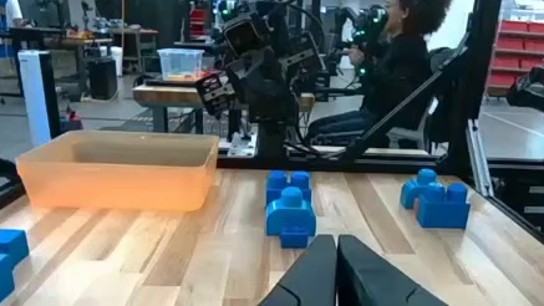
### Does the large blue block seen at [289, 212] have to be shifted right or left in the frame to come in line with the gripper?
Right

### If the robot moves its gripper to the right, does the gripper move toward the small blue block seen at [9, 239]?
No

